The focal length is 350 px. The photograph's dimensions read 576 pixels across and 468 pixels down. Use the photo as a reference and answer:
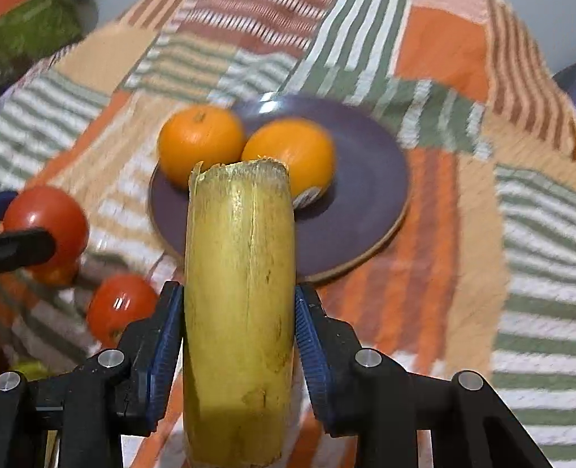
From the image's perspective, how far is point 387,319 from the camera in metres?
0.186

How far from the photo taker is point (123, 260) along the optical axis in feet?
0.727

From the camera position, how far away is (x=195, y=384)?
3.76 inches

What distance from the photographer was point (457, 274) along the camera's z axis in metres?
0.190

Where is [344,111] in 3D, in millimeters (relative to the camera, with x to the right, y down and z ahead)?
(51, -103, 285)

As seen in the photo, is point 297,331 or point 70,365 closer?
point 297,331

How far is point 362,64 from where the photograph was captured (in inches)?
13.97

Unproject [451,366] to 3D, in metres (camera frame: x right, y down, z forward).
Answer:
(0.093, 0.074, 0.171)

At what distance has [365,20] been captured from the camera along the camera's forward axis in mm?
385

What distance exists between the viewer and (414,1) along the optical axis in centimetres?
39.9

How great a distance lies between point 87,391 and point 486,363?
0.654 feet

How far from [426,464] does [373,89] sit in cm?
33.3

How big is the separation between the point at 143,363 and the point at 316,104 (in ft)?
0.889

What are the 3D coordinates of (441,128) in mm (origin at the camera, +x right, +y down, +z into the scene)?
(159, -102, 320)

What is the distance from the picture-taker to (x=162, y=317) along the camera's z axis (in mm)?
90

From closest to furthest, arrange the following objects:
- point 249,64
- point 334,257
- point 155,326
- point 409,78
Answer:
1. point 155,326
2. point 334,257
3. point 409,78
4. point 249,64

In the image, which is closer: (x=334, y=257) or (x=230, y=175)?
(x=230, y=175)

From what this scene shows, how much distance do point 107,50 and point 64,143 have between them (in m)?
0.159

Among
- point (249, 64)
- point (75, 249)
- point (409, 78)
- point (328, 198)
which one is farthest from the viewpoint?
point (249, 64)

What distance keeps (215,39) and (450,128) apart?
0.952ft

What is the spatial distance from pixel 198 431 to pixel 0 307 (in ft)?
0.663

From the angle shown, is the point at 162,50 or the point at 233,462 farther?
the point at 162,50

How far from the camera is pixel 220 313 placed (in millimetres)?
95
